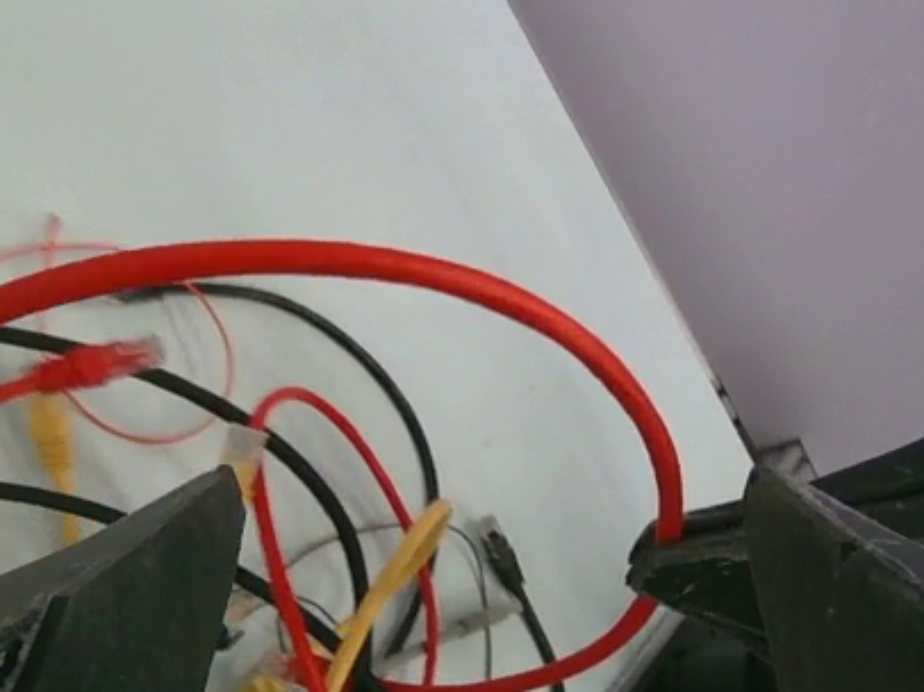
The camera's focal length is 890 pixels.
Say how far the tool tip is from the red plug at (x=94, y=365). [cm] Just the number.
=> 20.7
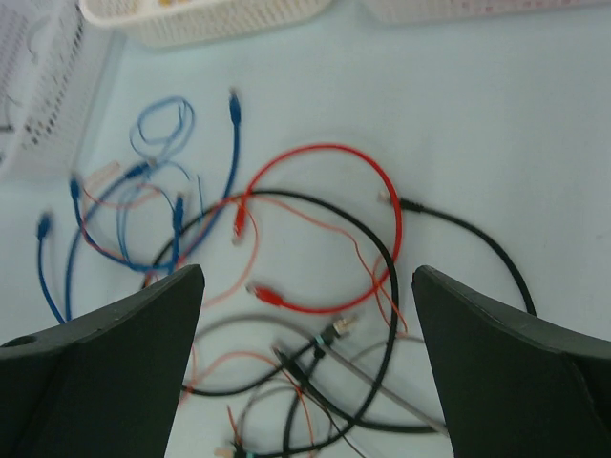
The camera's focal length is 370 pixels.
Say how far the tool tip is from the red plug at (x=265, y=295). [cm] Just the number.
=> 24.9
